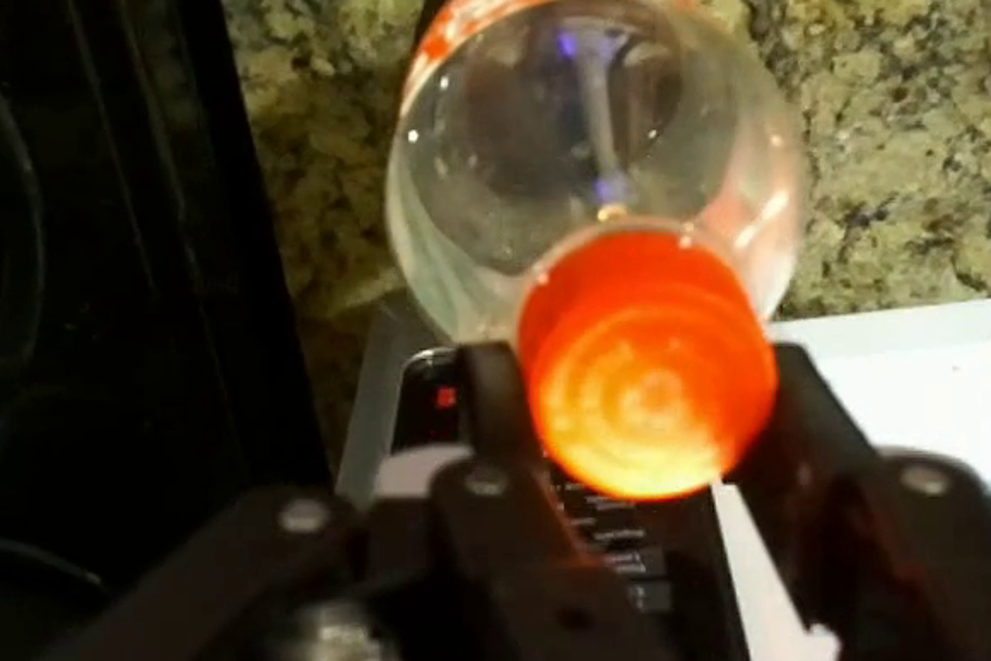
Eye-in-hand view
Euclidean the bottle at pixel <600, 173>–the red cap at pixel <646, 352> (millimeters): 38
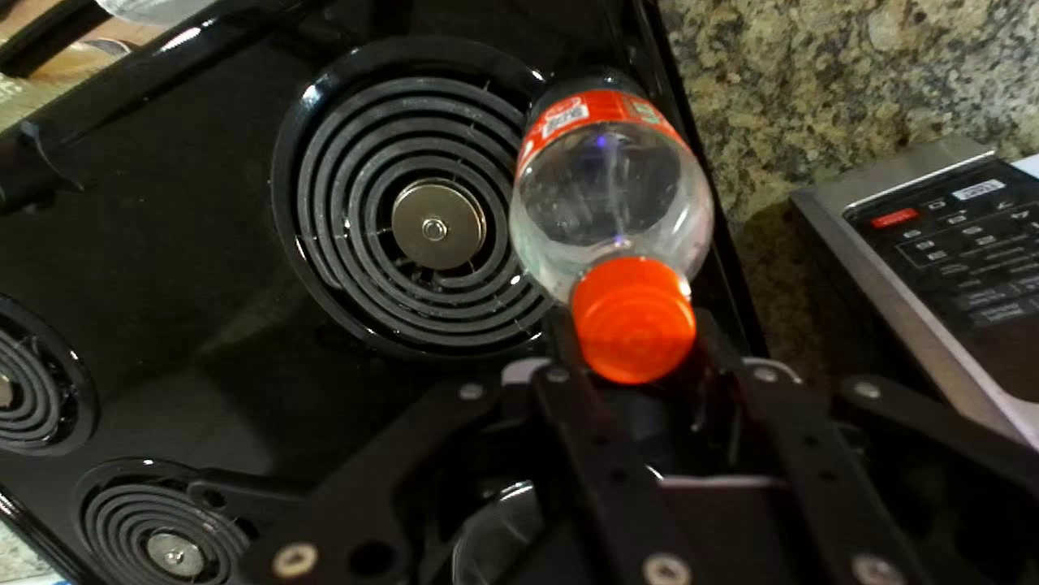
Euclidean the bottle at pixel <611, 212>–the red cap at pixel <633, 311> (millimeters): 40
